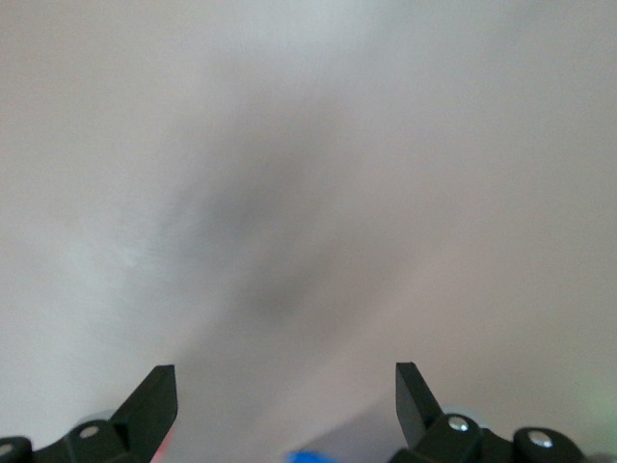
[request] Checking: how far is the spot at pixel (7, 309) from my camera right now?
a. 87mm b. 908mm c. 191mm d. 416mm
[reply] d
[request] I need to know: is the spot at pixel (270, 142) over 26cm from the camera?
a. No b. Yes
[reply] b
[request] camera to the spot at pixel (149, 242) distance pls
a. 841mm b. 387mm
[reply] b
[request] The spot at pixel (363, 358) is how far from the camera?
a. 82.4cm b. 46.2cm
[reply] b
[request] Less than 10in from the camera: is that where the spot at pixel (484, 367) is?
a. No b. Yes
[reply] a
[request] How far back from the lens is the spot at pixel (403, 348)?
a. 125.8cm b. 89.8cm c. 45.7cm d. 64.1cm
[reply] c
